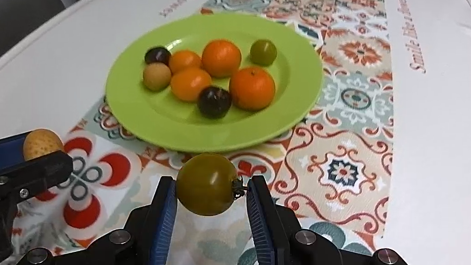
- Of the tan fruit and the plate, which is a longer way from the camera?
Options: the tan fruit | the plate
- the plate
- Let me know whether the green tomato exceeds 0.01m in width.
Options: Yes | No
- Yes
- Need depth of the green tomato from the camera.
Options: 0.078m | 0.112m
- 0.112m
